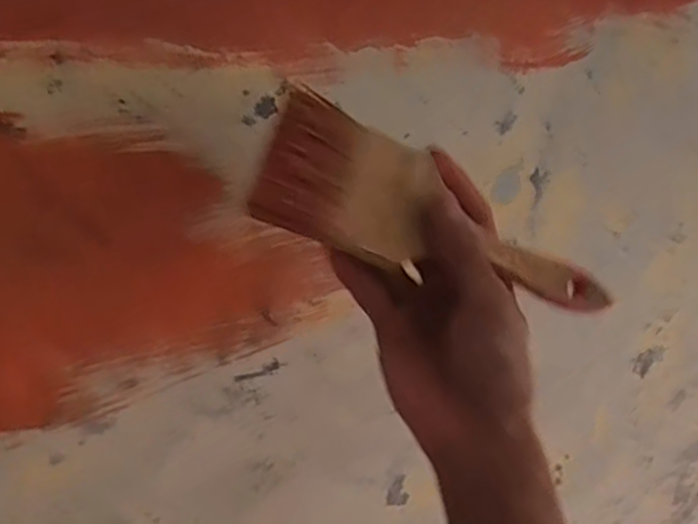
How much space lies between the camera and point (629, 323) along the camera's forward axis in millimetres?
630

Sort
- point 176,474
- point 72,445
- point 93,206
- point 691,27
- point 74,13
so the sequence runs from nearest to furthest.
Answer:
1. point 74,13
2. point 93,206
3. point 72,445
4. point 176,474
5. point 691,27

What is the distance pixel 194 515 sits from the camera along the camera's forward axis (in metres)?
0.44

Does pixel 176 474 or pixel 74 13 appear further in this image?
pixel 176 474

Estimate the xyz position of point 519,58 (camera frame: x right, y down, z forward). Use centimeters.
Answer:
(11.7, -14.0, 44.2)

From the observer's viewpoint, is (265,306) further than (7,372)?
Yes

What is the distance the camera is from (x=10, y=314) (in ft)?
1.10

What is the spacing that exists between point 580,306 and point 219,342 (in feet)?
0.70

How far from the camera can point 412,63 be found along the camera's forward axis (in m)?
0.40

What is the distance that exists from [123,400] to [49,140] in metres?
0.16

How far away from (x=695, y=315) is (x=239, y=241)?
54.4 cm

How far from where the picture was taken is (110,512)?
406 millimetres

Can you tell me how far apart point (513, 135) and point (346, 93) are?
0.477 feet

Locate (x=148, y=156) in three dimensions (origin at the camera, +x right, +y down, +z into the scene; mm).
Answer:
(-107, -56, 342)

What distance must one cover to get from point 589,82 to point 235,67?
0.928ft

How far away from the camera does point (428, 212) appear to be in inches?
12.23

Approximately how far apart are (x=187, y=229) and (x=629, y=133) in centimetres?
38.3

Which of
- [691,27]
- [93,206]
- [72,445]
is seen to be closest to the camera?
[93,206]

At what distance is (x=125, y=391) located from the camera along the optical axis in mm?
383

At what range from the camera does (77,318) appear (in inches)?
14.05

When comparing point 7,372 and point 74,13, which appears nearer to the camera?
point 74,13

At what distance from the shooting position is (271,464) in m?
0.46

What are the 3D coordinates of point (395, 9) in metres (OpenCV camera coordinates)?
(0.028, -0.150, 0.382)
